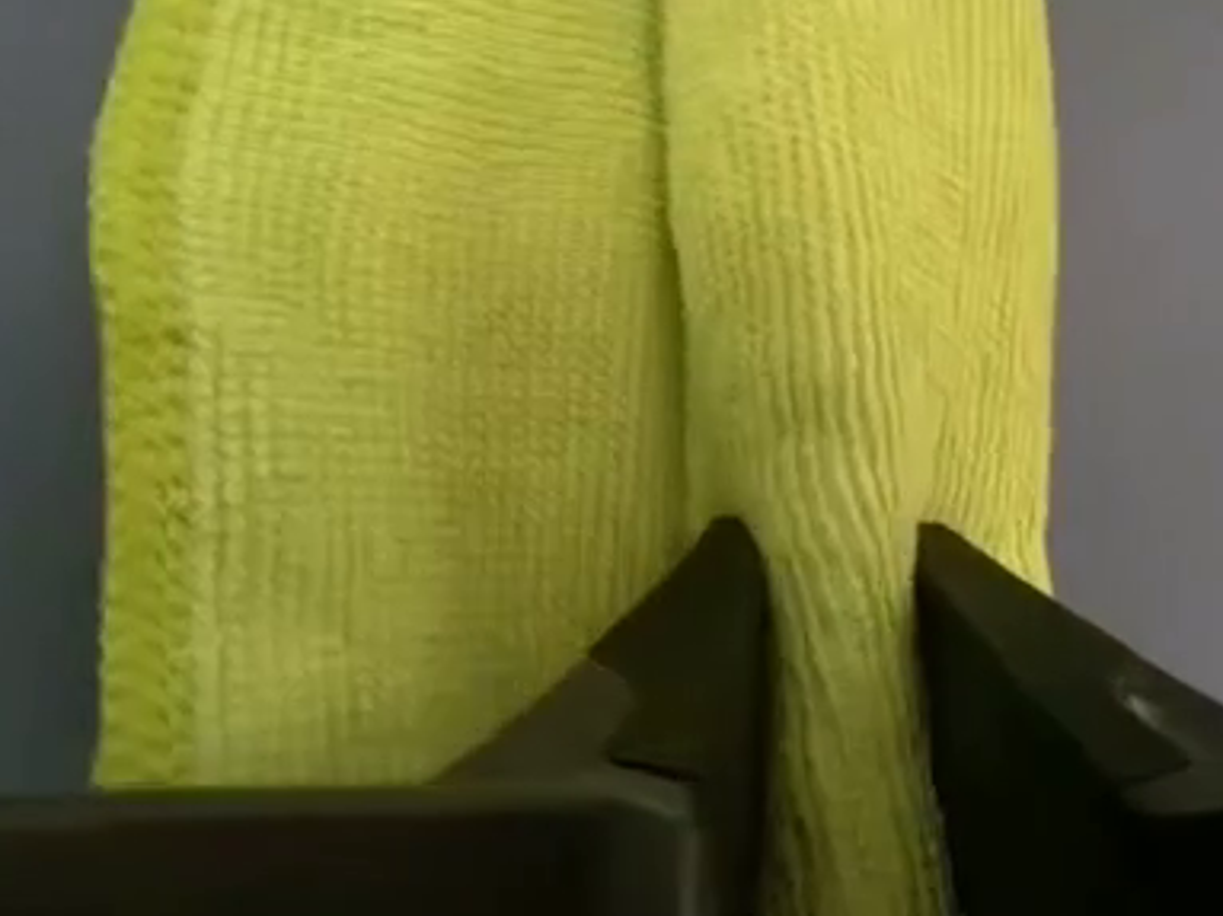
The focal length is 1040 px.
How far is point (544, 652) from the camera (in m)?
0.104
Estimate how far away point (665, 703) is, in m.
0.069
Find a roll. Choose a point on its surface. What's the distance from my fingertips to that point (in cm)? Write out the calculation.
Where the fingertips would meet: pixel (833, 581), depth ≈ 11.0 cm
Roll: pixel (831, 694), depth ≈ 9.0 cm
Forward = object depth − fingertip depth = 9.0 − 11.0 = -2.0 cm
Right of the fingertips ≈ -0.2 cm
Down from the fingertips ≈ 0.6 cm
Total distance = √(forward² + right² + down²) = √((-2.0)² + (-0.2)² + 0.6²) = 2.1 cm
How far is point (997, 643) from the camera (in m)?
0.079
